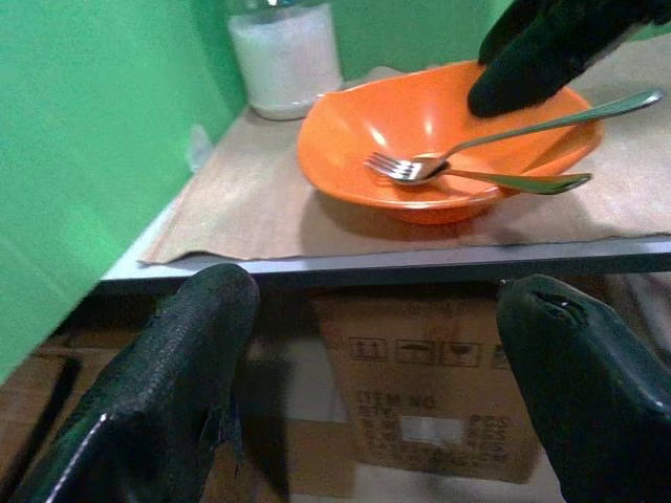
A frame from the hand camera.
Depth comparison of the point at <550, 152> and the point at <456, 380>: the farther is the point at <456, 380>.
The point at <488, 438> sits 64.1 centimetres from the camera.
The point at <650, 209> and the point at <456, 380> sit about 32.3 centimetres from each other.
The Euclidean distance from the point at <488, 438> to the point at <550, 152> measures 51.8 centimetres.
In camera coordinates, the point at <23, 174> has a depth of 23.1 centimetres.
